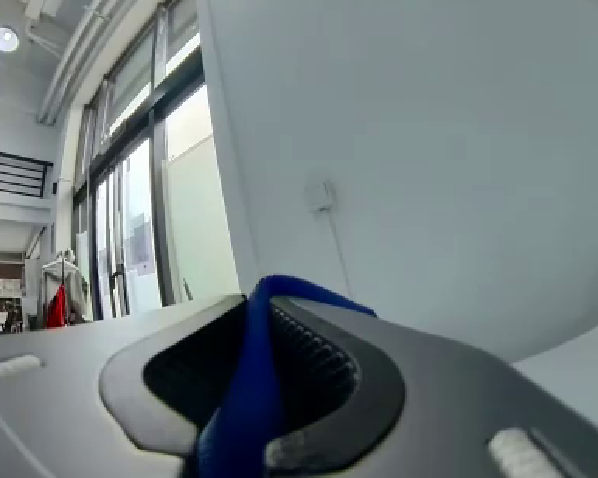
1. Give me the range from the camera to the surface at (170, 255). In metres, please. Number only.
1.48
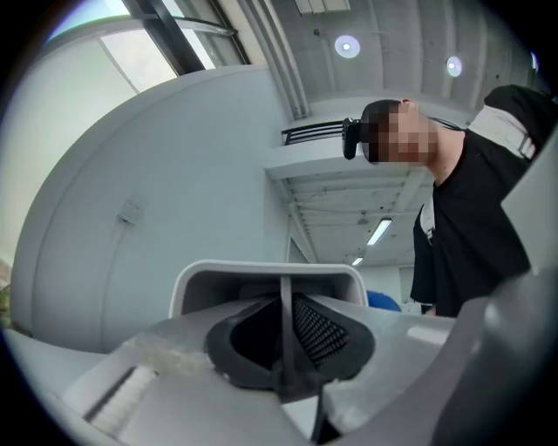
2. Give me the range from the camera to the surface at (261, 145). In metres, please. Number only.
1.38
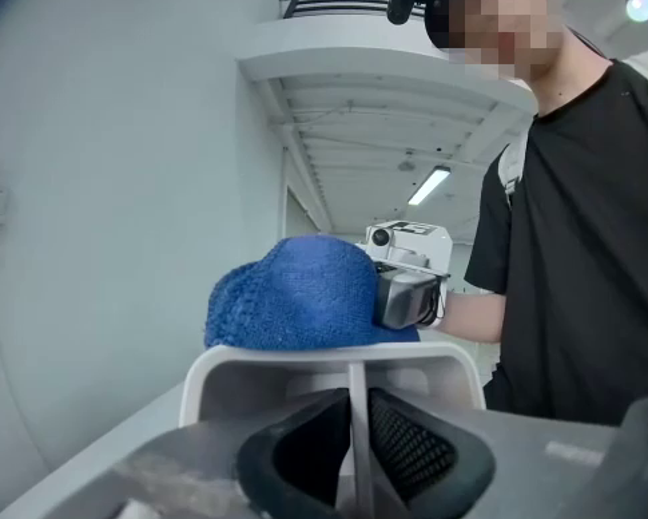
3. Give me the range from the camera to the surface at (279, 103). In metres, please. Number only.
1.42
